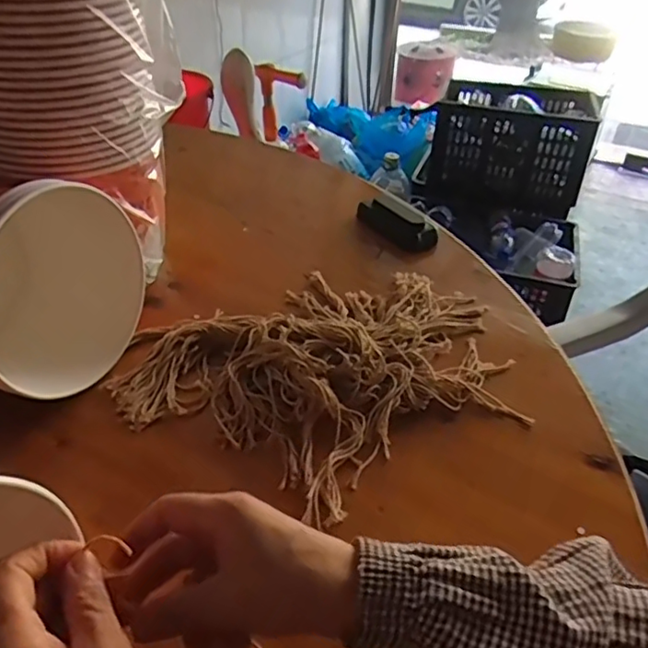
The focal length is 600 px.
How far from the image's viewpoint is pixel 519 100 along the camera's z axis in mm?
1764

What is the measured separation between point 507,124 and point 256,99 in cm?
67.9

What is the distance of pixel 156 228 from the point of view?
1.973 feet

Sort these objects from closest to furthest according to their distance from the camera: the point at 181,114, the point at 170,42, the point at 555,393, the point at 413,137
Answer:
the point at 555,393
the point at 170,42
the point at 181,114
the point at 413,137

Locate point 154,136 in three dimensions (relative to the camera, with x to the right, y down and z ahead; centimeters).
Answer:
(-15.3, -16.9, 54.3)

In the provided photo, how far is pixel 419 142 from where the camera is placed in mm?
2124

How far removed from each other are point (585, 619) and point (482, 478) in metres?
0.16

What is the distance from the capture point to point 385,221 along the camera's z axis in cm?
71.2

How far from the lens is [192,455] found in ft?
1.47

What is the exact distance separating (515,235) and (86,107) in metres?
1.38

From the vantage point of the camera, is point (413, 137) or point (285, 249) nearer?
point (285, 249)

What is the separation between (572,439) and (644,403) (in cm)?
127.3

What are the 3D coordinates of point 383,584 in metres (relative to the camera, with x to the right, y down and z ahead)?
(0.028, 0.125, 0.288)

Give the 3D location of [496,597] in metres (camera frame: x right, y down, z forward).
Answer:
(0.083, 0.132, 0.289)

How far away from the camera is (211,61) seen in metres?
2.05

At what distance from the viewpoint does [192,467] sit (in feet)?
1.44

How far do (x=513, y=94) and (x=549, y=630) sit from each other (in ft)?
5.80

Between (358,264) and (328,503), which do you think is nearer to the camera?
(328,503)

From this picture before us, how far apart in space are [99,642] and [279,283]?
427mm

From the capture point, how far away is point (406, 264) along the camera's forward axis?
654mm

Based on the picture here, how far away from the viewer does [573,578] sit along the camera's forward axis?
30.5cm

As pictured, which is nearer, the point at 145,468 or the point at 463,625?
the point at 463,625

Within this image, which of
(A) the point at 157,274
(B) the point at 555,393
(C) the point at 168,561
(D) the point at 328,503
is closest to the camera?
(C) the point at 168,561
